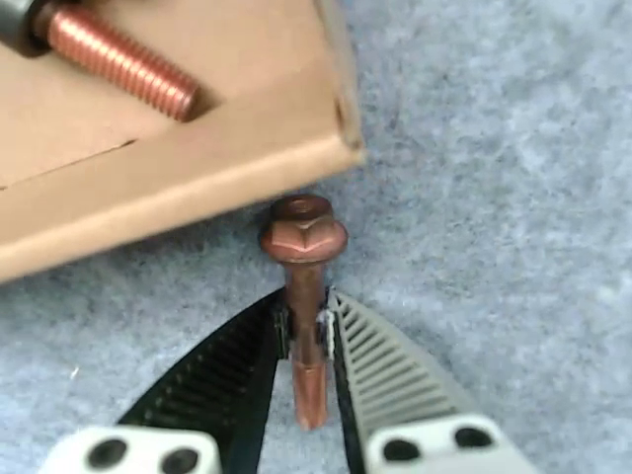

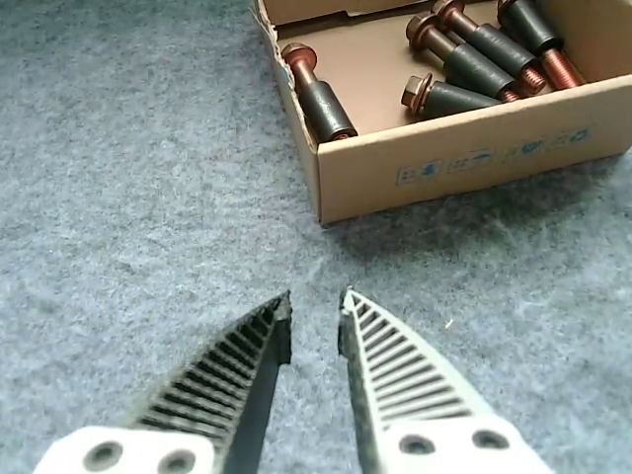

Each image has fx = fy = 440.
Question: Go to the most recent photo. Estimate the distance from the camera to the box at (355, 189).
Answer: Approx. 7.1 inches.

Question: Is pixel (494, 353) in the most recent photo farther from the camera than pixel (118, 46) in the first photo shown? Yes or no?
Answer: Yes.

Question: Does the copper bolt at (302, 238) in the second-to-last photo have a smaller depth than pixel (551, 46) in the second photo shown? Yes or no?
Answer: Yes.

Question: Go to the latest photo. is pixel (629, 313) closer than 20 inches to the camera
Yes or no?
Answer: Yes.

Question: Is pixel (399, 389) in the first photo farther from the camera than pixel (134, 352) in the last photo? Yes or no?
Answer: No.

